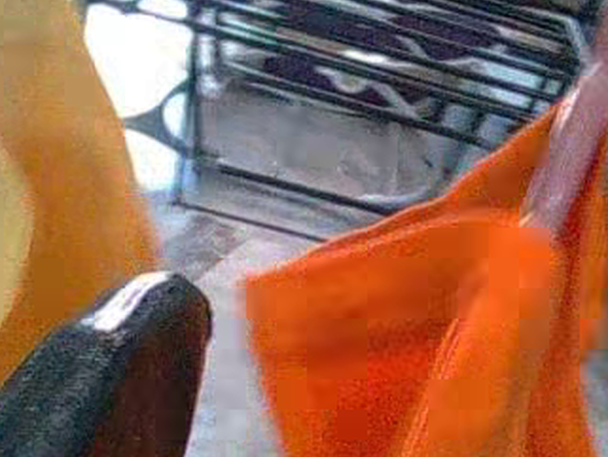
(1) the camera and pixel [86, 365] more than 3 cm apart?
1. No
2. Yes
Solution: 2
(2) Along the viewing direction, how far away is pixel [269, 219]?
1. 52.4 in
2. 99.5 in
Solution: 1
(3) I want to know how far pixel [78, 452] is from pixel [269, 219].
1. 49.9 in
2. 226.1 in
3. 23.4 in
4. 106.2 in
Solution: 1
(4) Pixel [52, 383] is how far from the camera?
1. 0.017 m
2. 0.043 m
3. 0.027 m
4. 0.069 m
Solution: 4
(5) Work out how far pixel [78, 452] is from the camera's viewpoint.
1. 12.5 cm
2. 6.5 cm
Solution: 2
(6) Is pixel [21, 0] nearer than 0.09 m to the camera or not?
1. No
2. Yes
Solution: 1
